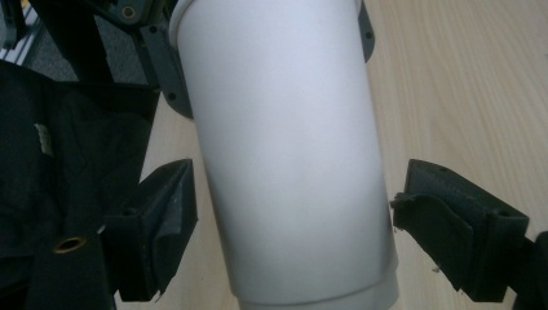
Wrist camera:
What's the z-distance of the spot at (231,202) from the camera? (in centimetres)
7.9

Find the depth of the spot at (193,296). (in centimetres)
18.2

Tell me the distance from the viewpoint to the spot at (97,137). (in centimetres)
29.4

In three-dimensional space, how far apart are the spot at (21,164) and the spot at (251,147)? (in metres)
0.286

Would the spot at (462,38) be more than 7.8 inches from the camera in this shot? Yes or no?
yes

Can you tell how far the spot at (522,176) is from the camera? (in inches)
9.5

